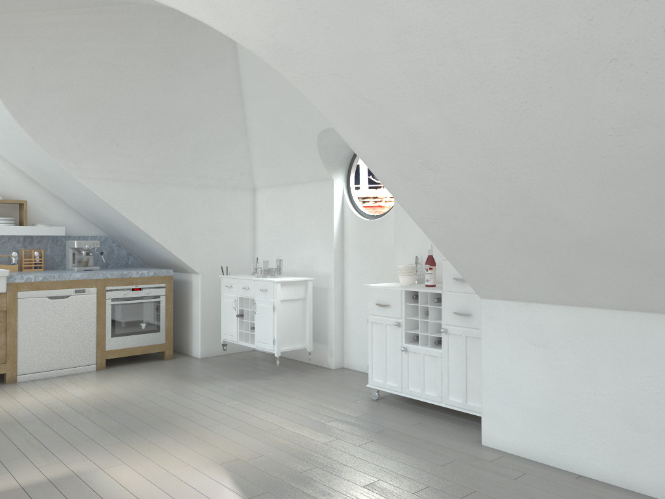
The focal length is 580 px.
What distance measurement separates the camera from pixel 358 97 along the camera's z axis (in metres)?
2.51

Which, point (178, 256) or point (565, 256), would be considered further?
point (178, 256)

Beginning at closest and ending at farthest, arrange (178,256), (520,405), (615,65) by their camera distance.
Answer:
(615,65), (520,405), (178,256)

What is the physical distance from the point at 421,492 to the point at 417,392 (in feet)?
4.40

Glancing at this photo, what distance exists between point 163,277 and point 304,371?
6.04ft

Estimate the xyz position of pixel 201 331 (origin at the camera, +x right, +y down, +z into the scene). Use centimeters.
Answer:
(-142, 108, 625)

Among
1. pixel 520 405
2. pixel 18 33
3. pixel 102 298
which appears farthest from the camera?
pixel 102 298

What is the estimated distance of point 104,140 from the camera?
209 inches

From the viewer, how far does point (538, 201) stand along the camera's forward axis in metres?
2.53

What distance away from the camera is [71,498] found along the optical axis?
2.85 metres

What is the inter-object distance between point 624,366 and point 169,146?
4.40m

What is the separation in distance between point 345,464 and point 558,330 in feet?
4.65

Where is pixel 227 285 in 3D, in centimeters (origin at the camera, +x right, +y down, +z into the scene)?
(-108, 55, 594)

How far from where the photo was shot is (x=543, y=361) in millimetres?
3279

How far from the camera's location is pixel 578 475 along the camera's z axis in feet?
10.2

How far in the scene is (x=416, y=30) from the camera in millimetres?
2051

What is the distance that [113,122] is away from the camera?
5185 millimetres

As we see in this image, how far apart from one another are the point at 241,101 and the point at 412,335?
2730 mm

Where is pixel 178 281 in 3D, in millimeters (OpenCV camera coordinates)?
(-1775, 569, 6626)

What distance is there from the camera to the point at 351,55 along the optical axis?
2311mm

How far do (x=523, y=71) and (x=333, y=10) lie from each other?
28.7 inches

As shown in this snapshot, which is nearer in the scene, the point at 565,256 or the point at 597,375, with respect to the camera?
the point at 565,256

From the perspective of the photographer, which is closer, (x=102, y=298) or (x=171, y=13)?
(x=171, y=13)
